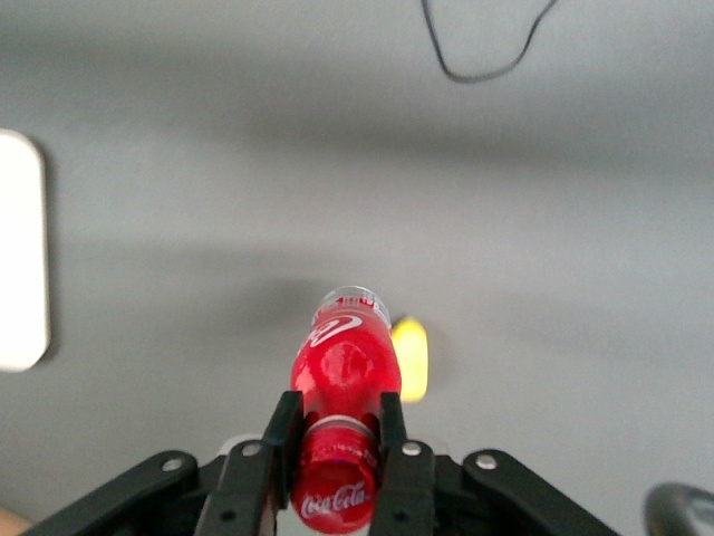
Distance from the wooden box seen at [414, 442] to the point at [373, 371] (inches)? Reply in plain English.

This photo doesn't show any wooden box.

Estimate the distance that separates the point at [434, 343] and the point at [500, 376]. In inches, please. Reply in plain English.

Straight-line distance, the point at [434, 343] to the point at [500, 376]: 3.5 inches.

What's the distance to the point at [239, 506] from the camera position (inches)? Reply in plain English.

The point at [239, 506] is at a depth of 3.2 inches.

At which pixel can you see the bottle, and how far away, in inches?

[340, 357], 6.6 inches

